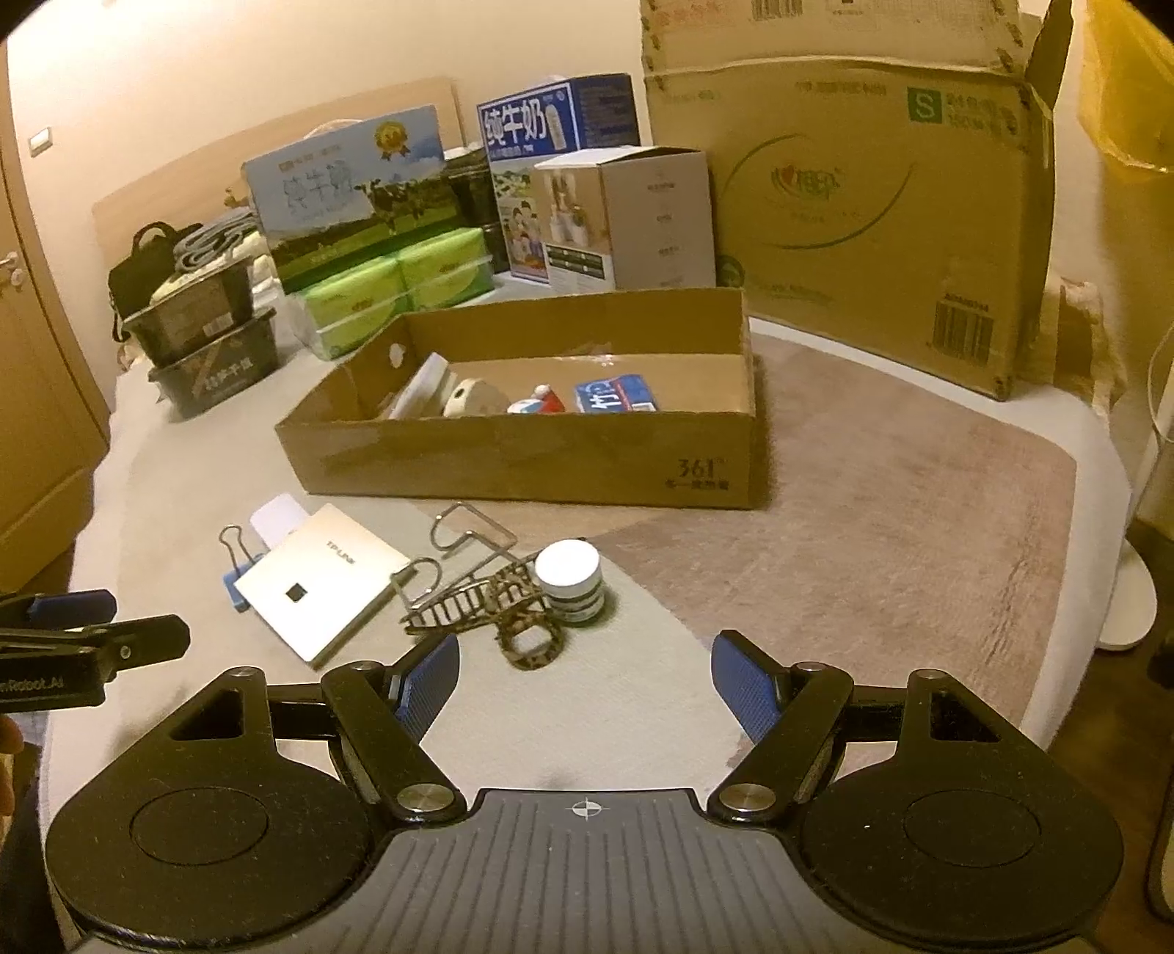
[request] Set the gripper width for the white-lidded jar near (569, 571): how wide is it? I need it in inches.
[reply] It measures about 1.2 inches.
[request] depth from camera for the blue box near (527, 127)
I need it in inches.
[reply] It's roughly 22.1 inches from the lens.
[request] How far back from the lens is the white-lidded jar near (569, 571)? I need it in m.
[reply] I'd estimate 0.258 meters.
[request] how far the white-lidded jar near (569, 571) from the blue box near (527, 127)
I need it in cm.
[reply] 59.0 centimeters or so.
